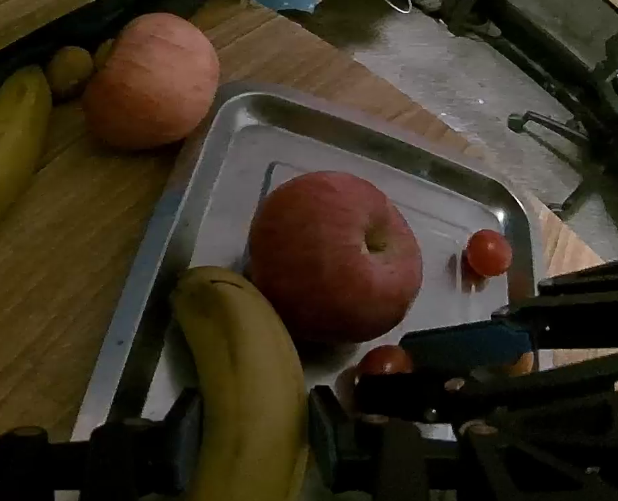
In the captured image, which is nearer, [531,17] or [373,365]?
[373,365]

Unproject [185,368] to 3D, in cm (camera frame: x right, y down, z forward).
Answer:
(-4.8, 4.6, 18.6)

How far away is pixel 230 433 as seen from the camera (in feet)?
0.438

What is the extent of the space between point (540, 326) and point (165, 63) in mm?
181

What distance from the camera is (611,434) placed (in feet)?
0.296

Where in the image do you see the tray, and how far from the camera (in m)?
[197,164], 0.222 m

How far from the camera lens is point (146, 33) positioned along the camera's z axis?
18.9 cm

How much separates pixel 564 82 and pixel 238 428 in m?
2.355

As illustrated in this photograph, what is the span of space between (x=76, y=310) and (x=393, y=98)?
9.23 inches

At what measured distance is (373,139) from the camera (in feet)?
0.893

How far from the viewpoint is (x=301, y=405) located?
0.145 metres

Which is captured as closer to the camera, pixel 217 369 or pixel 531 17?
pixel 217 369

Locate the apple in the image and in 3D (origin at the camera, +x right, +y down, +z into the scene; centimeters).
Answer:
(334, 257), at (0.9, 0.2, 17.2)

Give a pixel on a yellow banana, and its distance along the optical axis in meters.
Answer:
[243,351], 0.149 meters

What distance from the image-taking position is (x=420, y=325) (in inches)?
9.13

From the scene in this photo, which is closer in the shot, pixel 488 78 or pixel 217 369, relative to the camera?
pixel 217 369

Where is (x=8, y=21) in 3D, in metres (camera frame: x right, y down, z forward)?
(-0.123, -0.100, 0.167)

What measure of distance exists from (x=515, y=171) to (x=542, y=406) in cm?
161.5

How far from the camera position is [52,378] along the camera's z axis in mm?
167

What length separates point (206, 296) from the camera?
0.164 meters
